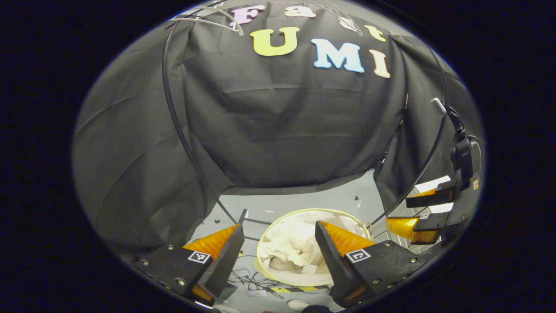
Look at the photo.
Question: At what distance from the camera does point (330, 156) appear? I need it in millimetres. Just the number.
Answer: 1004

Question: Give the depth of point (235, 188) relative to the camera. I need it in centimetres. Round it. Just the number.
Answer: 131

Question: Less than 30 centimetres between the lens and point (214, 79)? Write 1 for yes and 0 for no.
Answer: 0

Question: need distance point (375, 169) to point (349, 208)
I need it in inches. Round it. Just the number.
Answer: 23

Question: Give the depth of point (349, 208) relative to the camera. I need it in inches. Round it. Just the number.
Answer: 40

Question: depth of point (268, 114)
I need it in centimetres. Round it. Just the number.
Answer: 77

